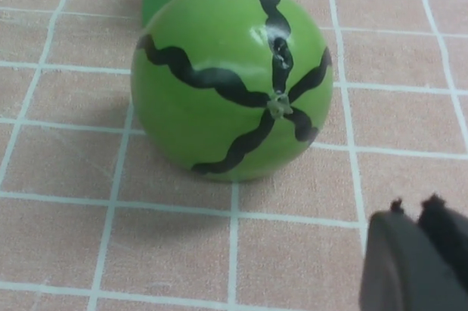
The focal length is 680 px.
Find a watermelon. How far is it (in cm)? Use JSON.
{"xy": [234, 60], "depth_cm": 23.9}
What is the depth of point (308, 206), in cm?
27.4
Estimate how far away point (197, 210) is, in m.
0.272
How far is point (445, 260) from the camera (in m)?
0.093
